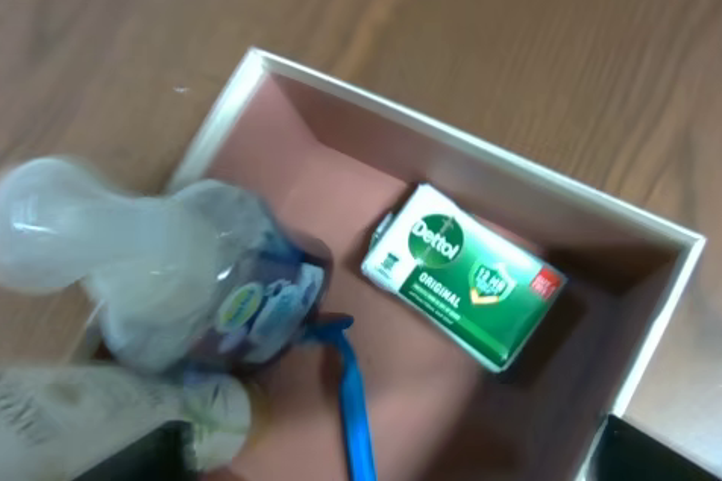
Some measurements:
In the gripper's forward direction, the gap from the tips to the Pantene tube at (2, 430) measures 3 centimeters.
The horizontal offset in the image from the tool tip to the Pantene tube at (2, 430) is 10 centimeters to the left.
